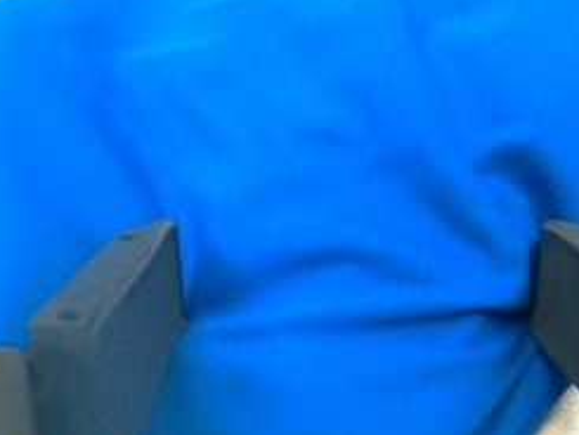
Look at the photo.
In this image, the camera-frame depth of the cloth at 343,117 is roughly 11.6 cm.
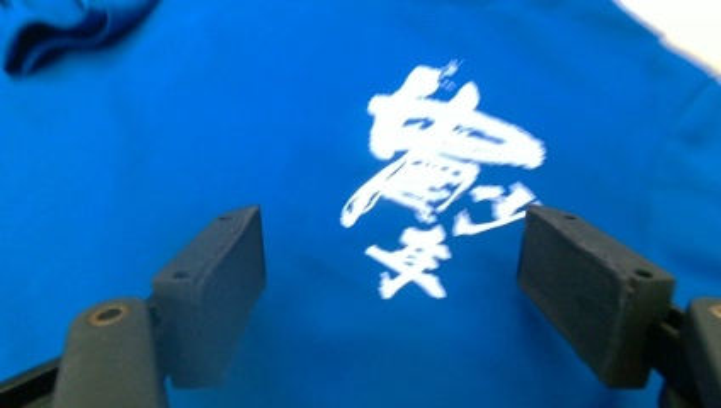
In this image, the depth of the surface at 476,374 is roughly 10.0 cm.
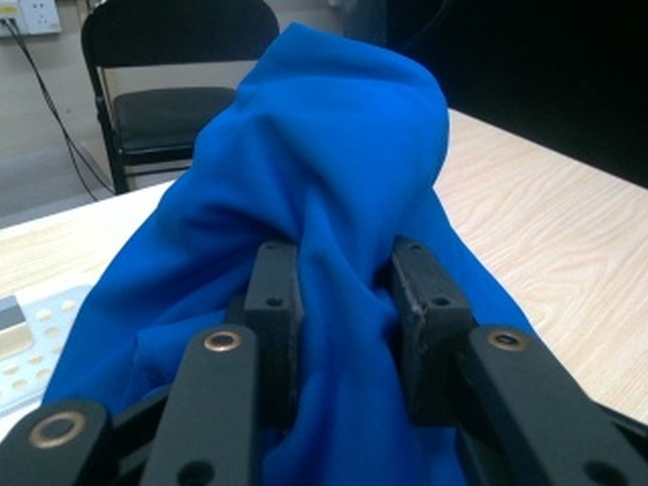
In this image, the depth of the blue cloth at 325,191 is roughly 9.6 cm.
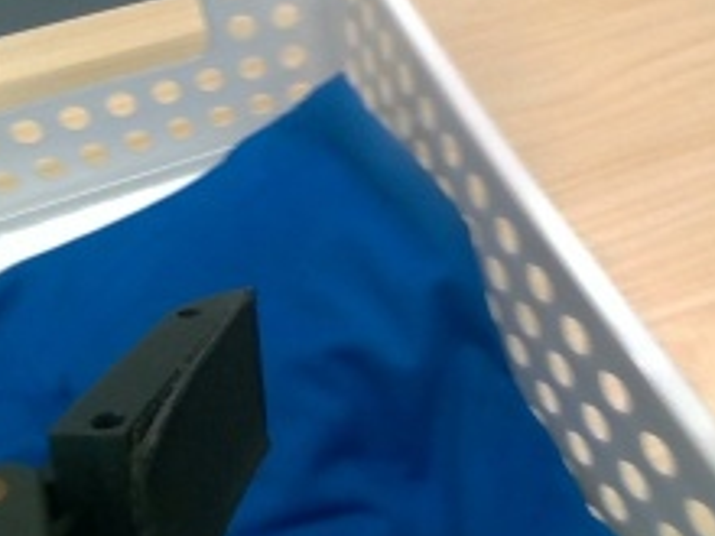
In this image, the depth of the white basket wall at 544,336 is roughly 15.3 cm.
